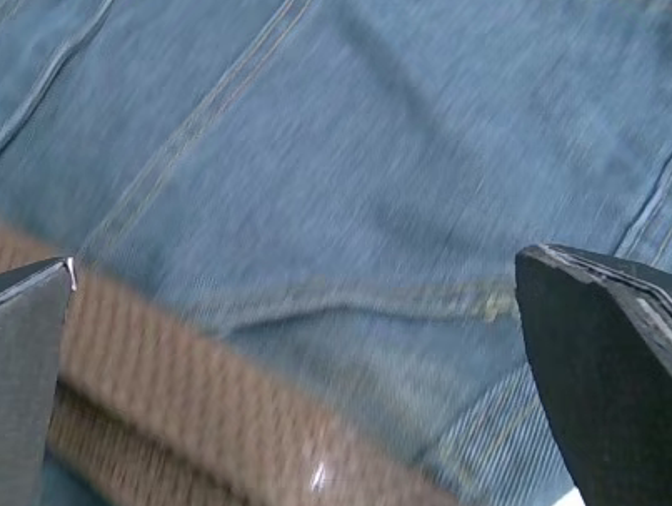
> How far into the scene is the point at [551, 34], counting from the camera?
22.4 centimeters
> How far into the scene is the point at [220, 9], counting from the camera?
23.7 centimeters
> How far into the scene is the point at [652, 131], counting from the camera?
20.9 centimeters
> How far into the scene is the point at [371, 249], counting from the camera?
19.7 centimeters
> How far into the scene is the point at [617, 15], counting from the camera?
22.8 centimeters
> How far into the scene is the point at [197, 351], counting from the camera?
15.8 centimeters
